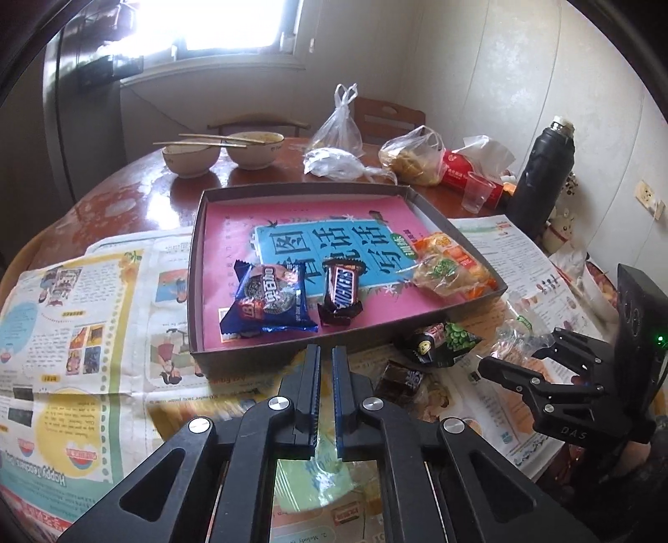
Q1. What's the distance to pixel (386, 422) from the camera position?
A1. ~2.8 inches.

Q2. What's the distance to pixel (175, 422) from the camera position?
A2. ~5.0 inches.

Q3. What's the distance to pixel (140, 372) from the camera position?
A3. ~5.9 inches.

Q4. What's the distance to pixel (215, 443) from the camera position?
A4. ~2.4 inches.

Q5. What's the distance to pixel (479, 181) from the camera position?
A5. ~16.5 inches.

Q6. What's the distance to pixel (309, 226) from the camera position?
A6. ~11.7 inches.

